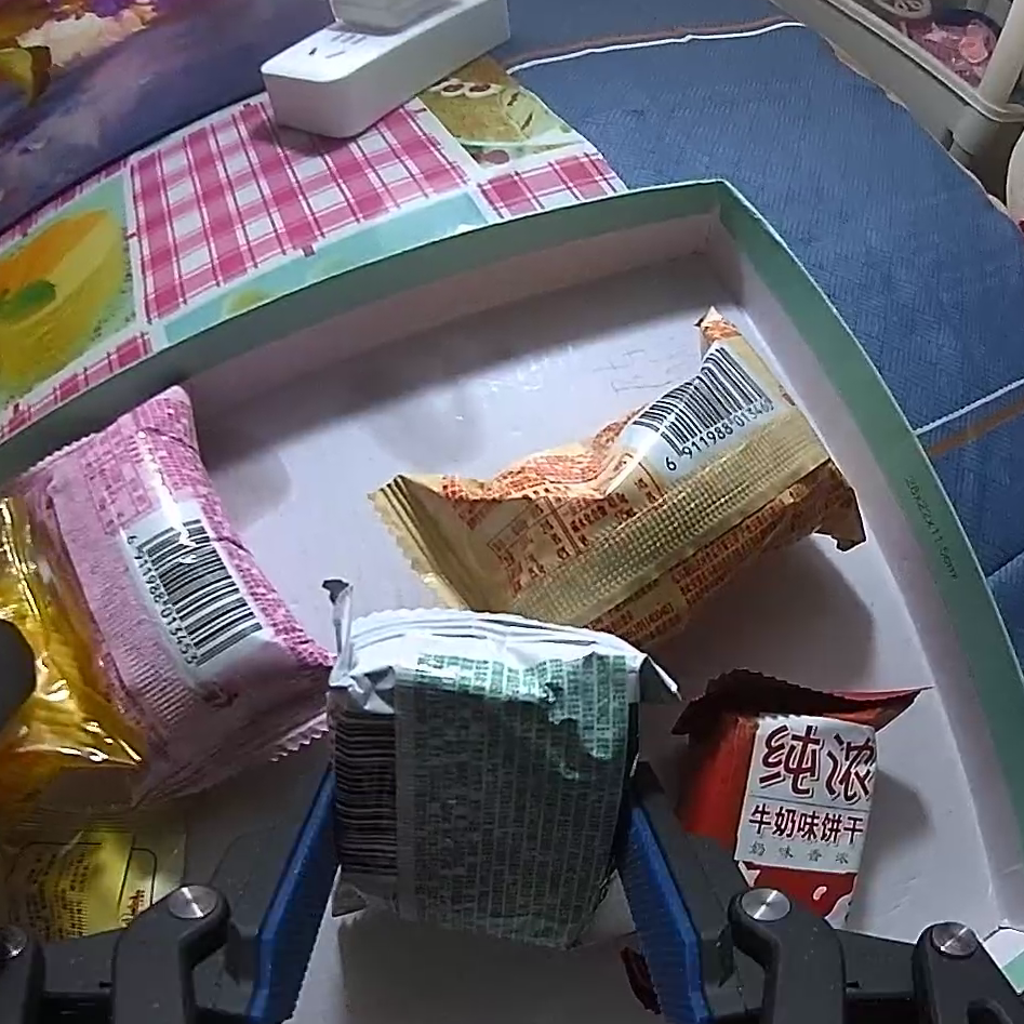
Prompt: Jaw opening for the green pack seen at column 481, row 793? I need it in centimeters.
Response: 4.9 centimeters

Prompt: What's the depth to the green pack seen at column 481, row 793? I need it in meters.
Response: 0.107 meters

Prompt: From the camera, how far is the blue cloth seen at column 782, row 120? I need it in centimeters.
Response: 20.3 centimeters

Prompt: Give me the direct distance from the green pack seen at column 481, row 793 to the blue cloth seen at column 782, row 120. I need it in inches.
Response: 11.2 inches

